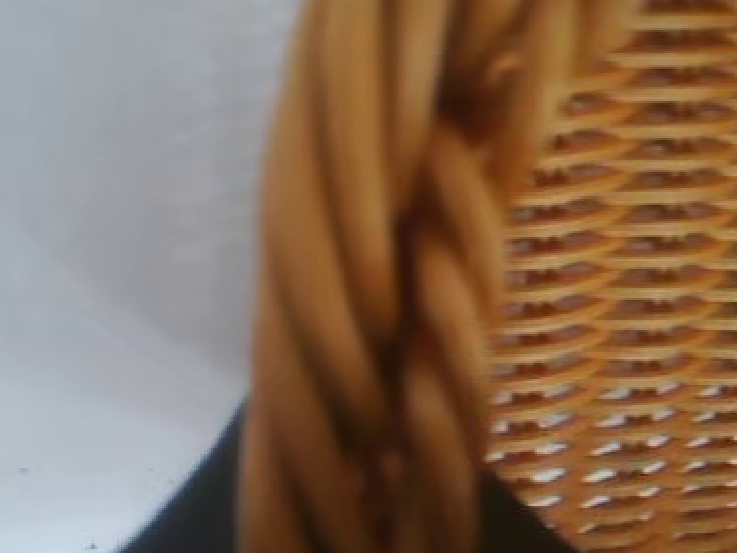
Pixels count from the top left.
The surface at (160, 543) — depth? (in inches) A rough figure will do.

3 inches

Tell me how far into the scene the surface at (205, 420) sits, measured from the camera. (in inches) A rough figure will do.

9 inches

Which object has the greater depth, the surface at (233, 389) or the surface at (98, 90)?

the surface at (233, 389)

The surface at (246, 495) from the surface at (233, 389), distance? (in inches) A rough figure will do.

5 inches

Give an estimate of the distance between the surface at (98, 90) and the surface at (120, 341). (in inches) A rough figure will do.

2 inches

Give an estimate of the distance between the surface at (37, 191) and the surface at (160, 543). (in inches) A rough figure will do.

5 inches

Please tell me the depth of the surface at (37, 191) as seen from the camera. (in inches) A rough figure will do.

8 inches

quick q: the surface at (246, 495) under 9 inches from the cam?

yes

